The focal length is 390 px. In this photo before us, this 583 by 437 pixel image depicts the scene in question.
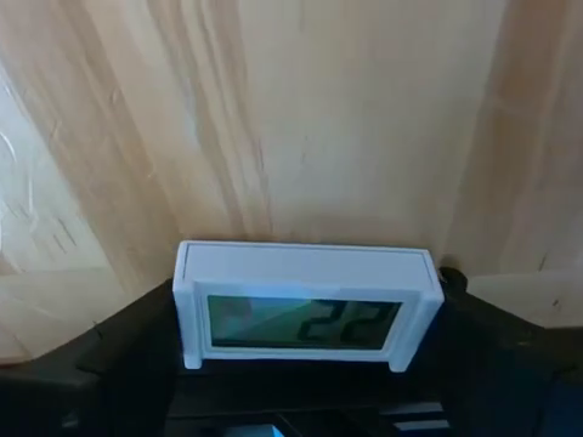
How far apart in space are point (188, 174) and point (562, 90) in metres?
0.075

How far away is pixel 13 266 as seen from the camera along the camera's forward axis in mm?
98

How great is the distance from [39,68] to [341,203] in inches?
2.59

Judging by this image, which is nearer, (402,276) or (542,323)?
(402,276)

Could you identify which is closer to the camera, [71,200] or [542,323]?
[71,200]

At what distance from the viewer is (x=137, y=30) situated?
0.212 ft

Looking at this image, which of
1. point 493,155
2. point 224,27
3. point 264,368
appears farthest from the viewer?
point 264,368

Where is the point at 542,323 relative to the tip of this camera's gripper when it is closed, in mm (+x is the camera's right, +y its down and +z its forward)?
(76, 13, 18)

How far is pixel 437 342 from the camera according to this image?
9.2cm

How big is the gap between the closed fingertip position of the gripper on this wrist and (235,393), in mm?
39

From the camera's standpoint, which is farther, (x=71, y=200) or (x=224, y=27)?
(x=71, y=200)

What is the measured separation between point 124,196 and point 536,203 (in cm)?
9.5

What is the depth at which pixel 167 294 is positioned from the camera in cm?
8.7

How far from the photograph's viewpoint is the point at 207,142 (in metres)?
0.079

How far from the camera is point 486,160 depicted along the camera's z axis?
0.087m

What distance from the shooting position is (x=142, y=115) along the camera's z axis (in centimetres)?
7.4

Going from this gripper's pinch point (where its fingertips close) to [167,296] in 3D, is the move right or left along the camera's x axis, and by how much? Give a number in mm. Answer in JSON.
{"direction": "left", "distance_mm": 31}

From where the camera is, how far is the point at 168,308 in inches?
3.26

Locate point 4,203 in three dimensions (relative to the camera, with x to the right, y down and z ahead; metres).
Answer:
(-0.066, -0.003, 0.085)

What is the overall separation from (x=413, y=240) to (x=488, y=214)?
0.018 m

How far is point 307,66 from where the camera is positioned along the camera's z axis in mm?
71

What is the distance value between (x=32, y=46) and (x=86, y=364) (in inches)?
2.14

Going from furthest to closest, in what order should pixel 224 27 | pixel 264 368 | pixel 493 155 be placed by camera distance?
pixel 264 368 > pixel 493 155 > pixel 224 27

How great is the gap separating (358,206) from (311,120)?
0.025 meters

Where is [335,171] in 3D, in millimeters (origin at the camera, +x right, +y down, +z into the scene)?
(9, -10, 86)

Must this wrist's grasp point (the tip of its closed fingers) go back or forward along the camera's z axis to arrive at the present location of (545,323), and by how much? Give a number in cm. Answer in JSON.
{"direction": "forward", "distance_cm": 1.8}

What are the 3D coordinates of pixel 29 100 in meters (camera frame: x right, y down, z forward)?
(-0.049, -0.022, 0.071)
